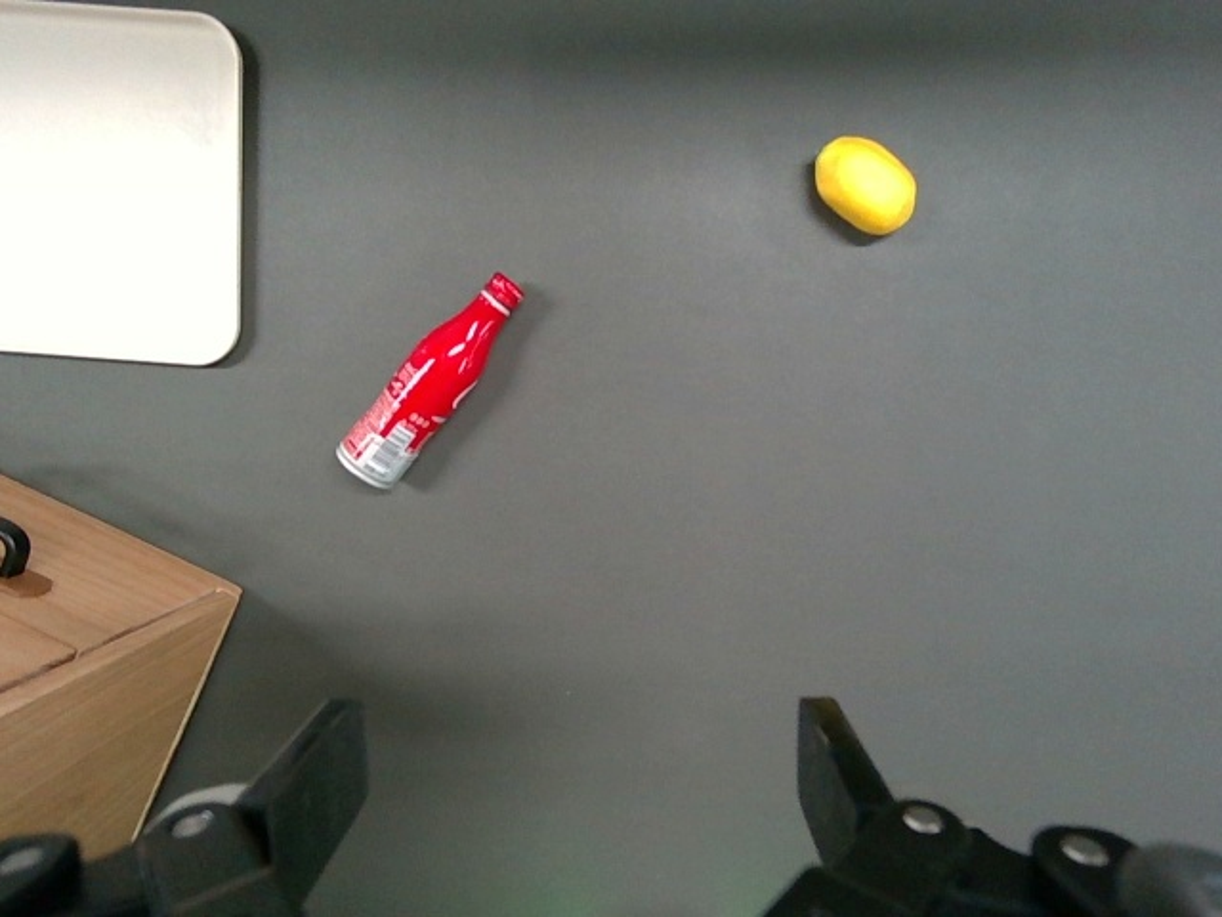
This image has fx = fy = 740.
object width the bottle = 4.9 cm.
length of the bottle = 18.8 cm.
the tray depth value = 57.5 cm.
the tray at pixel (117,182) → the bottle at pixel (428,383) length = 30.7 cm.
